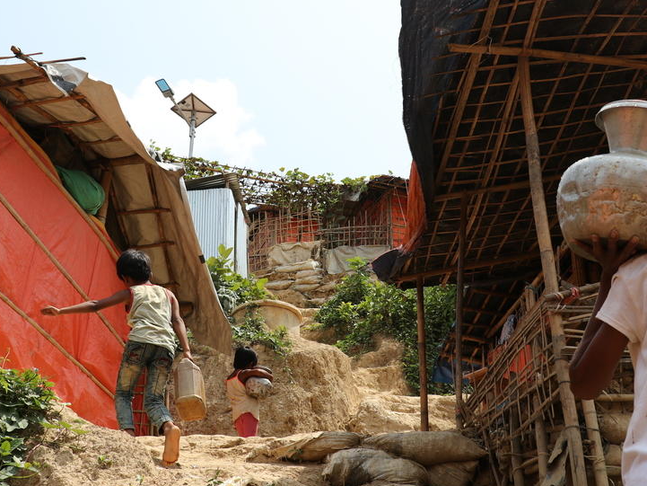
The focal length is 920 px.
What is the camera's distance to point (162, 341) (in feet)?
20.2

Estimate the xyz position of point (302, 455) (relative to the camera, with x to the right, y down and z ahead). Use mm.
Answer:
(-143, 1466, 6345)

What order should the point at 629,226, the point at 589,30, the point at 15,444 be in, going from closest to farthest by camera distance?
the point at 629,226, the point at 15,444, the point at 589,30

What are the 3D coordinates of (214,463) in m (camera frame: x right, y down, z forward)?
(-0.68, 1.38, 5.70)

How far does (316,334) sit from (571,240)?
15.3 meters

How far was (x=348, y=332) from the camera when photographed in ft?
55.8

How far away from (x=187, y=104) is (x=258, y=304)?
9131mm

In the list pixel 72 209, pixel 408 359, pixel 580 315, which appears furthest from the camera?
pixel 408 359

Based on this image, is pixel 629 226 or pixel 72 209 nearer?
pixel 629 226

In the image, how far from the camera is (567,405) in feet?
17.2

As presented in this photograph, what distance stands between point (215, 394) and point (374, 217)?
12.3 metres

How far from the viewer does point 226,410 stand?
10431mm

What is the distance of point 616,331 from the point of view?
2192 millimetres

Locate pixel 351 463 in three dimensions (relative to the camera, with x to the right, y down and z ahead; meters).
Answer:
(0.18, 1.41, 5.90)

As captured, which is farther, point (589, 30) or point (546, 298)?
point (589, 30)

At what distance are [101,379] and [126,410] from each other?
2182mm

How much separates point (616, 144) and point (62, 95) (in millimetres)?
5857

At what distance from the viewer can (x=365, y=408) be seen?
10.2m

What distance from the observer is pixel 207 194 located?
1797 centimetres

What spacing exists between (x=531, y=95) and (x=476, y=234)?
2643 mm

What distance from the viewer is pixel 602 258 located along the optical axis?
89.1 inches

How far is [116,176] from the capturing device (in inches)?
351
